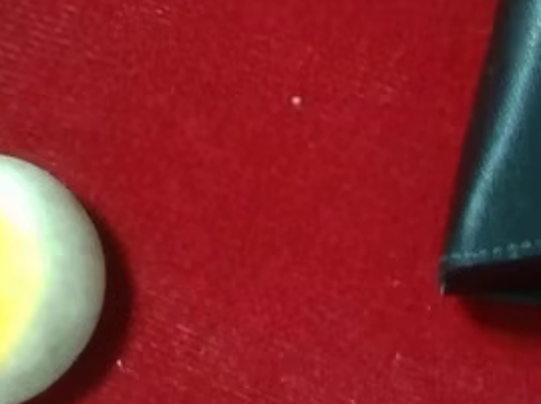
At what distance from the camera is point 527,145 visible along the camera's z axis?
0.282m

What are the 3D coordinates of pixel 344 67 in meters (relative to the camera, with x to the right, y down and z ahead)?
(0.021, -0.038, 0.342)

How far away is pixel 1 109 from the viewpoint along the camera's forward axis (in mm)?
371

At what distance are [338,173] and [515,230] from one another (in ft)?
0.227

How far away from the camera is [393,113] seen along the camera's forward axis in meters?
0.335

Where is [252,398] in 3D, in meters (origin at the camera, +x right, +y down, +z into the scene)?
(-0.005, 0.053, 0.331)

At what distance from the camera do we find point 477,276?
288mm

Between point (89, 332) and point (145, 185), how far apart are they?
44 mm

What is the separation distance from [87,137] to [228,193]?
0.047 m

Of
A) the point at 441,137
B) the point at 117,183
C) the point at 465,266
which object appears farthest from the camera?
the point at 117,183

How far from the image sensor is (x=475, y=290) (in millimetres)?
303

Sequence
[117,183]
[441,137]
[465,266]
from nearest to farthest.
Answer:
[465,266] → [441,137] → [117,183]

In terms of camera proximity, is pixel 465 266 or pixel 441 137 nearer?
pixel 465 266

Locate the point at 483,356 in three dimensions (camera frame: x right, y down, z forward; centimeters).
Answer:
(5.5, 4.0, 31.5)

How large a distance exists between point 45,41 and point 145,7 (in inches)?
1.28

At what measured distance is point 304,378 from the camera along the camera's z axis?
0.328 metres

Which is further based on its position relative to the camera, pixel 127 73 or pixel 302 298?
pixel 127 73

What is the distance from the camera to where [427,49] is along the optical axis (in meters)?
0.335

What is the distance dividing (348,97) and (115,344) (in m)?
0.095

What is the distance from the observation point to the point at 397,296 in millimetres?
325

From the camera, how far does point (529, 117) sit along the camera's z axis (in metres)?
0.283

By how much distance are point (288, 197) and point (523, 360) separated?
0.257 feet
